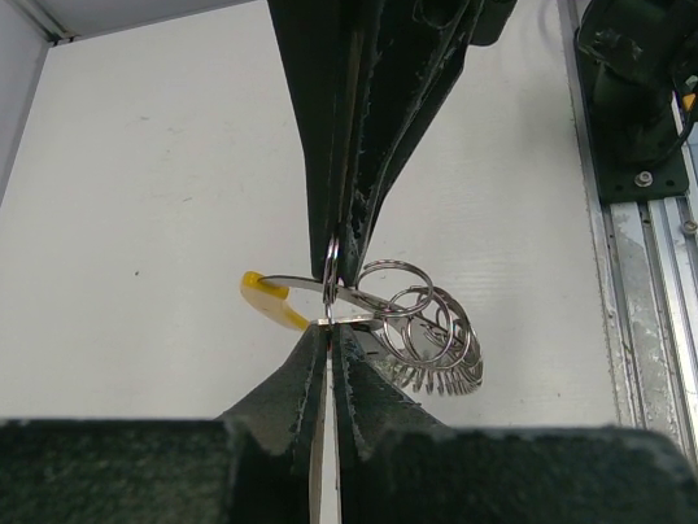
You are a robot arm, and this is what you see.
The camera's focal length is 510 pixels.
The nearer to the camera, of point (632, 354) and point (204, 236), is point (632, 354).
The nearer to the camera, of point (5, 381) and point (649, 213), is point (649, 213).
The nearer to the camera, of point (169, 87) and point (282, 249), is point (282, 249).
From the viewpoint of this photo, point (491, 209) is 482 mm away.
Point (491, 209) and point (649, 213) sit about 133 mm from each other.
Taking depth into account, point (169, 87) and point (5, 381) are 405 mm apart.
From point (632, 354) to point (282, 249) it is 328 mm.
